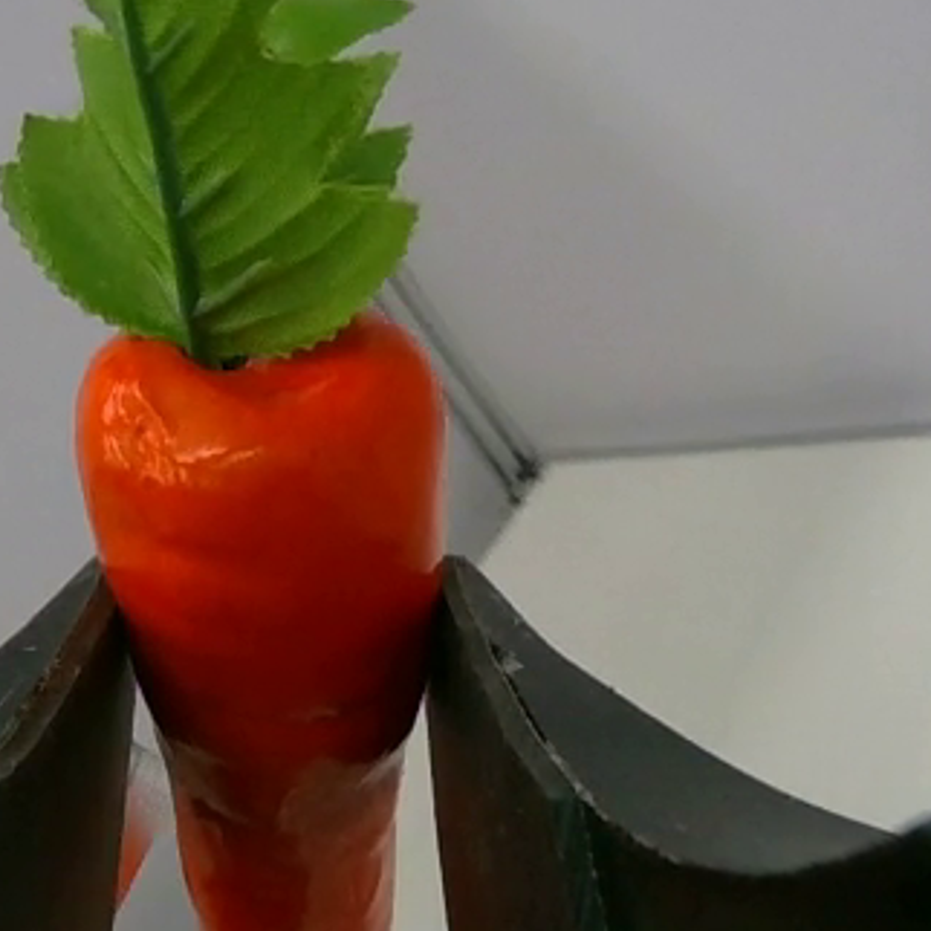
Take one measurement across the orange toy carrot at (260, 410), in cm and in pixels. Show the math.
Actual size ~ 3.8 cm
Edge pixels: (80, 426), (437, 395)
Size in pixels = sqrt((437 - 80)**2 + (426 - 395)**2) = 358 px
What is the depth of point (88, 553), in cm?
74.5
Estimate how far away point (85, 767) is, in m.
0.101
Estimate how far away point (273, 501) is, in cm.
11.3
